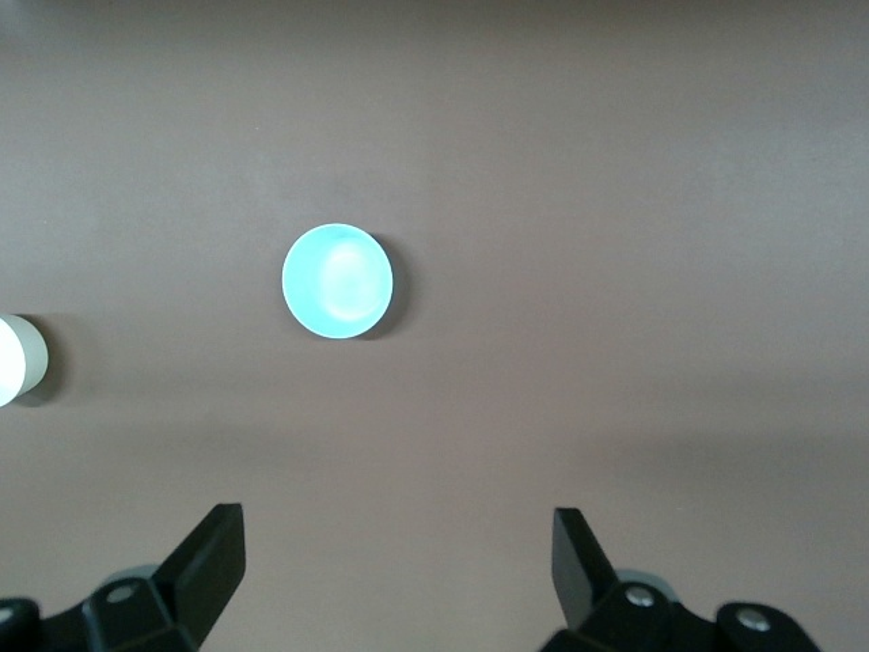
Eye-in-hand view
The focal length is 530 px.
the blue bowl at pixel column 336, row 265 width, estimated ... 12 centimeters
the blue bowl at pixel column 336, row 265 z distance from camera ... 59 centimeters
